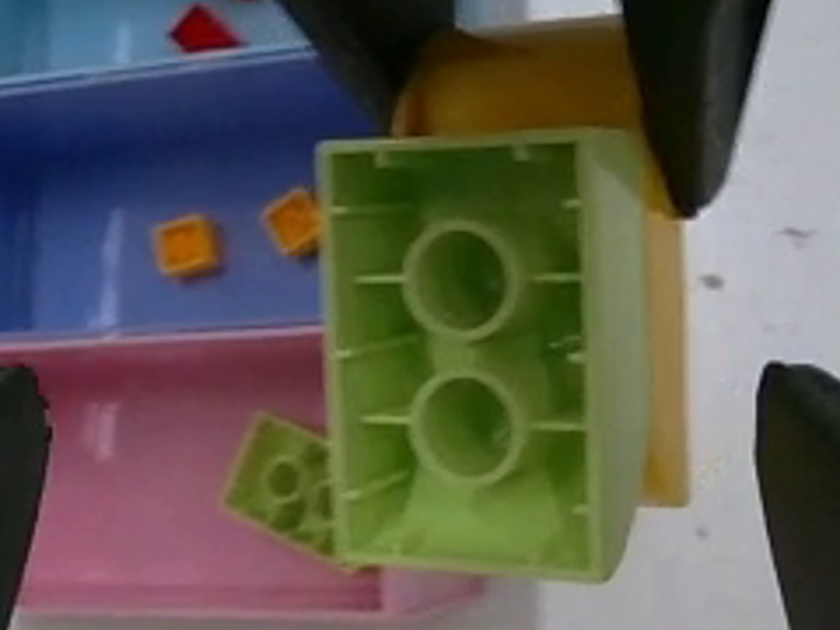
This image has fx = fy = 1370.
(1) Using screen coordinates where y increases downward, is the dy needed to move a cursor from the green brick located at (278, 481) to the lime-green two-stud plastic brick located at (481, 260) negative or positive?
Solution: negative
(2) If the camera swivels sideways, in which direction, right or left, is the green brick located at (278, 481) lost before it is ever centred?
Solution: right
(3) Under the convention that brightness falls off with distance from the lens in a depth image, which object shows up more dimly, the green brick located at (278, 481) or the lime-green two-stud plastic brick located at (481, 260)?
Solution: the green brick
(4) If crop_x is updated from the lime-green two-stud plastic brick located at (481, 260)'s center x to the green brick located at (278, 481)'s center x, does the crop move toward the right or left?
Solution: left
